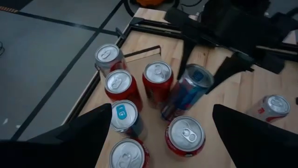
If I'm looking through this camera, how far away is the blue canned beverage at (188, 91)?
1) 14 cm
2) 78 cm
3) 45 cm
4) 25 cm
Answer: 4)
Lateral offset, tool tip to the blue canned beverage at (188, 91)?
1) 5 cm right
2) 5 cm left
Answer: 1)
